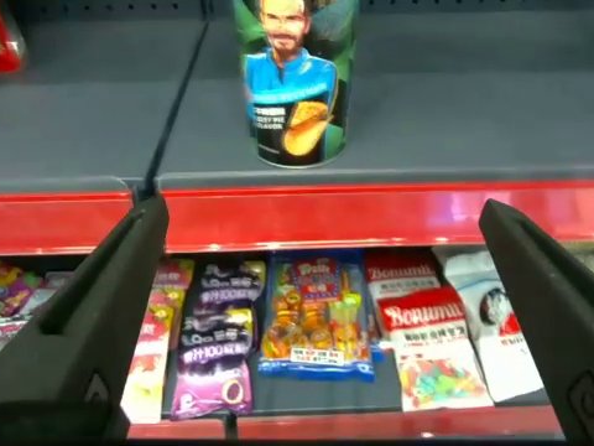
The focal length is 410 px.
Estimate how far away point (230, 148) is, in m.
0.25
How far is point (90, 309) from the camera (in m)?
0.08
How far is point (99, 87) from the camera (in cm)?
32.2
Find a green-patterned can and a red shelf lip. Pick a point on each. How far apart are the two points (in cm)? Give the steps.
Green-patterned can: pixel (295, 32), depth: about 18.9 cm
Red shelf lip: pixel (490, 421), depth: about 54.8 cm
Difference in the image plane: about 44.8 cm
Depth difference = 54.8 - 18.9 = 35.9 cm
Total distance = sqrt(difference in the image plane^2 + depth difference^2) = sqrt(44.8^2 + 35.9^2) = 57.4 cm
